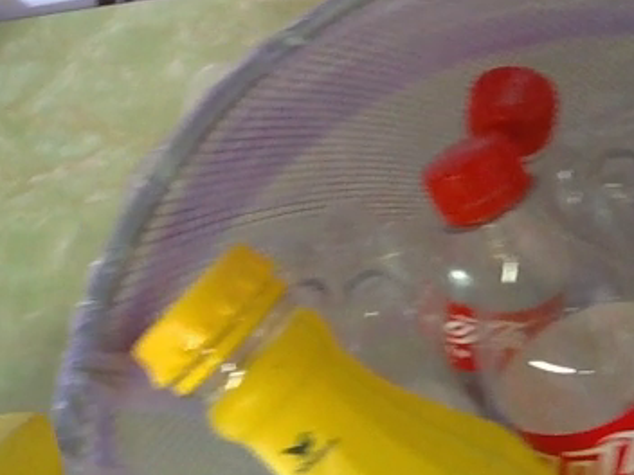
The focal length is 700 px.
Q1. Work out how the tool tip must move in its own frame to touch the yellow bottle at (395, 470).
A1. right by 0.6 cm, down by 7.1 cm, forward by 5.8 cm

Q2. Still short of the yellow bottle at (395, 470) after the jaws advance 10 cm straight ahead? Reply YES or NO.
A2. NO

